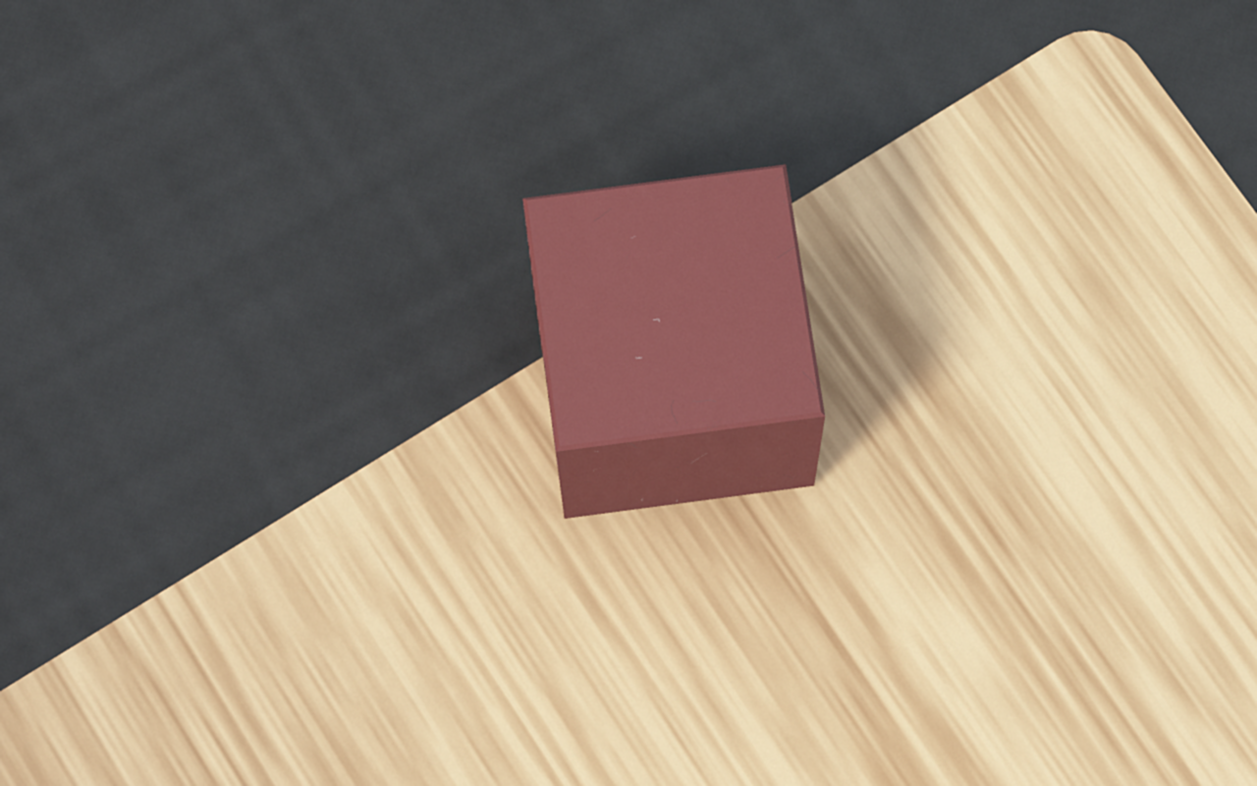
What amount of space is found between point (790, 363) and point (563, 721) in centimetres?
7.1

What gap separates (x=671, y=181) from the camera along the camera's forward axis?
1.682ft

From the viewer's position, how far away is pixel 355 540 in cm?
53.9

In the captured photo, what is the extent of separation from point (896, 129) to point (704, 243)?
63 mm

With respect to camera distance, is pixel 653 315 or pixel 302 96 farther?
pixel 302 96

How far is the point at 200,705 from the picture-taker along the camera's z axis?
531mm

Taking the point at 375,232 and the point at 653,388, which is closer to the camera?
the point at 653,388

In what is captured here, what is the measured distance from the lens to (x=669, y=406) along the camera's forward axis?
50.2cm

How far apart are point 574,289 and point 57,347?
0.314 feet

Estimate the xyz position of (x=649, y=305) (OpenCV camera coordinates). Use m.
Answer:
(0.003, -0.013, 0.507)

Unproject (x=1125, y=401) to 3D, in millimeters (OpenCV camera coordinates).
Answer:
(81, 1, 544)

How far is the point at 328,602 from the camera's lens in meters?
0.536

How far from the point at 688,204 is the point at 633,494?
49 millimetres

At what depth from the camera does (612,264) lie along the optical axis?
0.509 m

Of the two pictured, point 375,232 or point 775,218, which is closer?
point 775,218

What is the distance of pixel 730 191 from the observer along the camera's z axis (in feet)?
1.680

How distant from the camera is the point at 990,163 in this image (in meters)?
0.556
